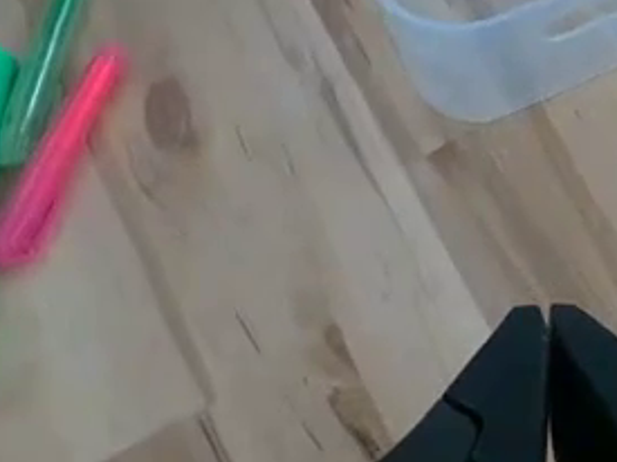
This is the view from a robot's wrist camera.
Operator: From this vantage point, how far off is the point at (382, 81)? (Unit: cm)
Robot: ~27 cm
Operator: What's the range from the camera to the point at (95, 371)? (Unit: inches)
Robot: ~10 in
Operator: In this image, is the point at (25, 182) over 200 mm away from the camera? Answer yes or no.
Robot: yes
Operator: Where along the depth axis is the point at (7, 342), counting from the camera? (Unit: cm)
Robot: ~27 cm
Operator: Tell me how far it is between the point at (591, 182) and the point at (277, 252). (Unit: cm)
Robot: ~11 cm
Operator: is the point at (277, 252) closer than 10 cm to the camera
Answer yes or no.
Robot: no
